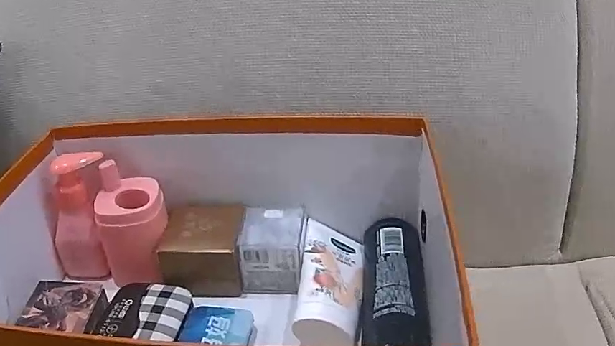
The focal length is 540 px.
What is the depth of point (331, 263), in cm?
36.4
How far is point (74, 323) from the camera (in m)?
0.331
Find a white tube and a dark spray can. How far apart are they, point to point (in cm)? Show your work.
White tube: pixel (329, 283), depth ≈ 34.5 cm
Dark spray can: pixel (395, 286), depth ≈ 34.3 cm
Gap in the image plane ≈ 4.3 cm
Depth gap = 34.5 - 34.3 = 0.2 cm
Distance = √(gap in the image plane² + depth gap²) = √(4.3² + 0.2²) = 4.3 cm
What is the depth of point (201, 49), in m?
0.364
